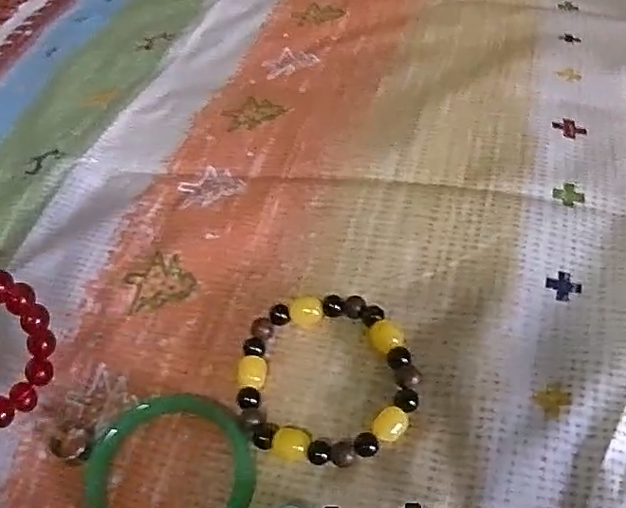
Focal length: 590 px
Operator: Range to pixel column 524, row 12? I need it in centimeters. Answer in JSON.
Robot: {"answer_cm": 40.4}
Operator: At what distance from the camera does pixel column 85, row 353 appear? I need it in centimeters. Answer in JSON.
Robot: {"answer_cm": 26.6}
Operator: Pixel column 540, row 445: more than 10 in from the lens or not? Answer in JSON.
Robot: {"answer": false}
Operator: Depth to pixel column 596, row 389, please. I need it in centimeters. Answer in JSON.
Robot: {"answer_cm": 20.4}
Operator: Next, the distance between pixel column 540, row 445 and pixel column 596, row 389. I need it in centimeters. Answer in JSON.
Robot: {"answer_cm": 3.4}
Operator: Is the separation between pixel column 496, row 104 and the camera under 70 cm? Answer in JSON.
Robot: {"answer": true}
